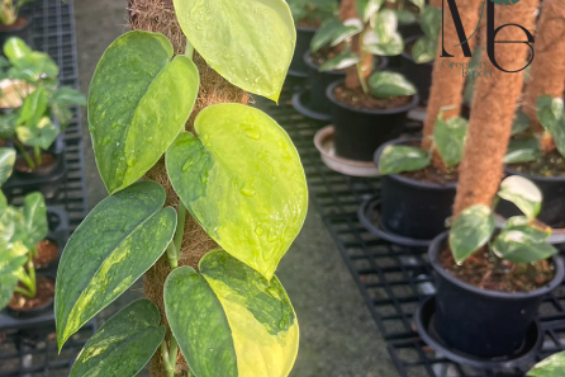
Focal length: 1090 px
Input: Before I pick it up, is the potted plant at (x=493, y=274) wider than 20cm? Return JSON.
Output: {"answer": false}
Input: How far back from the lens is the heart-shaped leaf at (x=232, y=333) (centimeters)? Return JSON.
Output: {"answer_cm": 75.1}
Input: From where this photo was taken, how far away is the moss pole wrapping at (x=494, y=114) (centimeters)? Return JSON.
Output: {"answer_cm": 116.1}
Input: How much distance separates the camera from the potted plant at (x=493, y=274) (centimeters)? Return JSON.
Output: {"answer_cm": 120.7}
